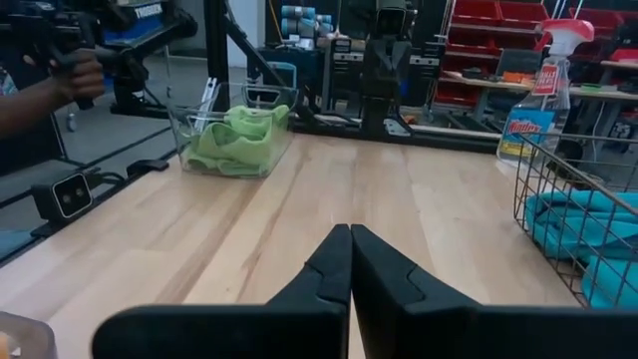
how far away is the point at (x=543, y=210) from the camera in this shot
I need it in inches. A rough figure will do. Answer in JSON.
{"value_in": 16}

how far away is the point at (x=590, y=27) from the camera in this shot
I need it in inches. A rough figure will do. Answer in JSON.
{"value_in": 20}

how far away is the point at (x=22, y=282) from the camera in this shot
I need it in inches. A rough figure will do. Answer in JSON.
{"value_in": 11}

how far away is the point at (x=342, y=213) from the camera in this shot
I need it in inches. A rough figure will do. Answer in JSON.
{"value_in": 17}

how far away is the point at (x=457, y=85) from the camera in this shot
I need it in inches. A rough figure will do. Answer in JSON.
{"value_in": 133}

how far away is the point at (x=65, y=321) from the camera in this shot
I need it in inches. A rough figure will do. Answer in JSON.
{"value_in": 10}

